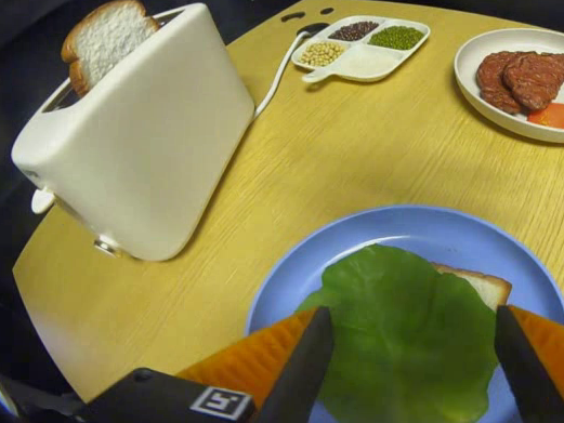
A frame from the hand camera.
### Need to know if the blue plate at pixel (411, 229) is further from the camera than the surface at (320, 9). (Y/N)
N

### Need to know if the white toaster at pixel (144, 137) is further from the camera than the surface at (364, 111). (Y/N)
N

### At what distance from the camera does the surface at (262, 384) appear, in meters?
0.099 m

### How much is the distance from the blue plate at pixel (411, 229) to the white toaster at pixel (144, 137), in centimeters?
21.5 cm

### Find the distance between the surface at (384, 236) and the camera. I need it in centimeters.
23.7 cm

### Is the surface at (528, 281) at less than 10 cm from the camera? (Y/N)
N

